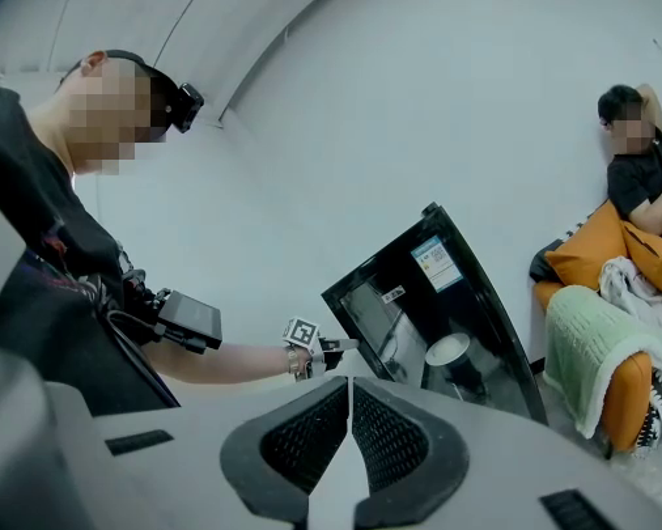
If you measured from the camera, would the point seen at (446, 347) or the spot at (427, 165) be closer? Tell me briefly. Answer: I'd say the point seen at (446, 347).
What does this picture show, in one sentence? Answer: A person wearing a head-mounted camera reaches toward a shiny black object with a label on it, while someone else sits in the background on the right.
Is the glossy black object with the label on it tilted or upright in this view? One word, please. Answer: Tilted
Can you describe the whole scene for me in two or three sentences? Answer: Dark gripper jaws fill the bottom of a tilted wide-angle view of a room with pale walls. On the left, a person in black with gear strapped to their head and arm reaches toward a glossy black object with a label and a round white item by it. On the right, another person in black sits on orange seating with orange cushions and a pale green blanket.
